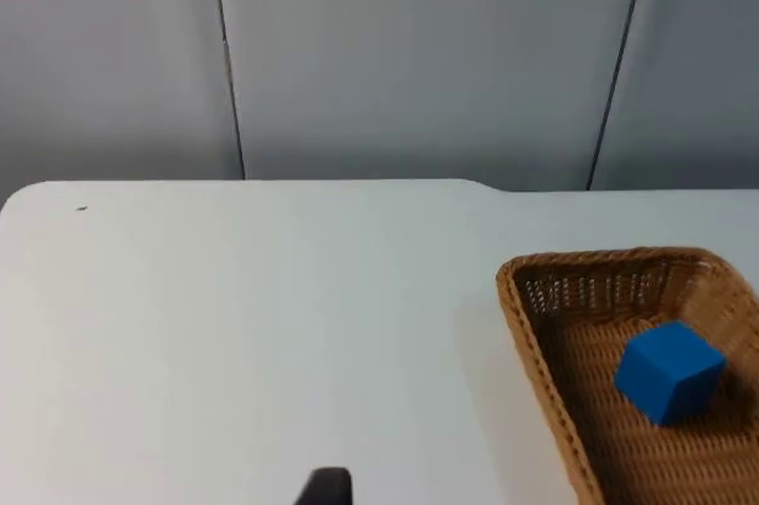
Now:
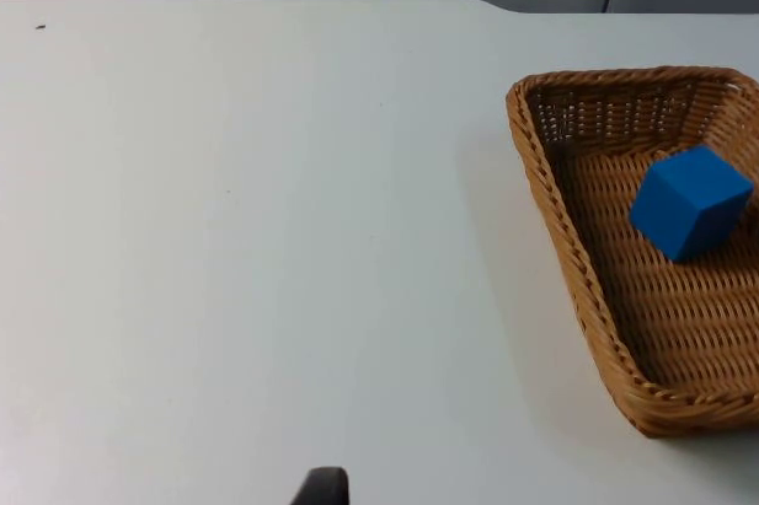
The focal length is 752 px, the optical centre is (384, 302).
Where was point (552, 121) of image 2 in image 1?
[540, 294]
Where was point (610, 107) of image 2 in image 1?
[592, 282]
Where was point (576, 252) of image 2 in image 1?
[562, 422]
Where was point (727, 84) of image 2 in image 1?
[699, 262]
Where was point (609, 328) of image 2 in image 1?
[596, 495]
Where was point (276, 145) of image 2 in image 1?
[292, 318]
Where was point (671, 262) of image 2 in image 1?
[656, 425]
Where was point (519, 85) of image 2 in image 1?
[507, 266]
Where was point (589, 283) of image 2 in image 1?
[576, 451]
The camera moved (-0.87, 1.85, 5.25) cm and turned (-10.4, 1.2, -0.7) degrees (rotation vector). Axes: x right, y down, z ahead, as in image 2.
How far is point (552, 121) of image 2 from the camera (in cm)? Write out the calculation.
Same point in image 1: (540, 294)
Lens distortion: small
Corrected for the turn = (540, 294) rotated by (10.4, -1.2, 0.7) degrees = (527, 158)
Parallax in y = 158 − 121 = 37 px
Pixels from centre = 158 − 302 = -144 px
Depth = (focal length × move down − pixels from centre × move ahead) / parallax = (752 × 1.85 − (-144) × 5.25) / 37 = (1391.2 − (-756)) / 37 = 2147.2 / 37 = 58.0 cm
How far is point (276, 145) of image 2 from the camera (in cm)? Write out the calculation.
Same point in image 1: (292, 318)
Lens distortion: small
Corrected for the turn = (292, 318) rotated by (10.4, -1.2, 0.7) degrees = (275, 179)
Parallax in y = 179 − 145 = 34 px
Pixels from centre = 179 − 302 = -123 px
Depth = (focal length × move down − pixels from centre × move ahead) / parallax = (752 × 1.85 − (-123) × 5.25) / 34 = (1391.2 − (-645.75)) / 34 = 2036.95 / 34 = 59.9 cm
